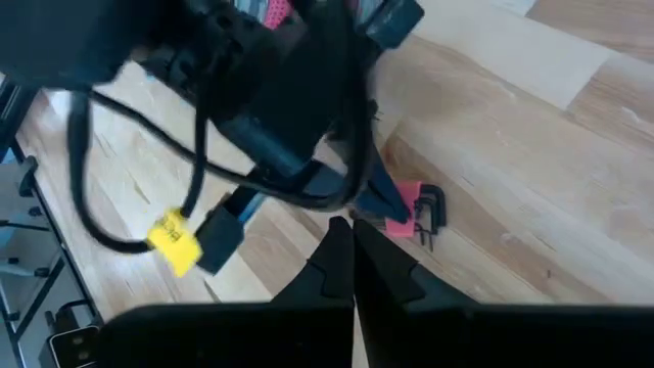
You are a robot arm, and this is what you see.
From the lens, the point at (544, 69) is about 19.6 centimetres away.
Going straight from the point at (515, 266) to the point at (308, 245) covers 13.9 centimetres.
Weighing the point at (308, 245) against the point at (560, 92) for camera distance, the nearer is the point at (560, 92).
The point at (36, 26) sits 10.3 centimetres from the camera.
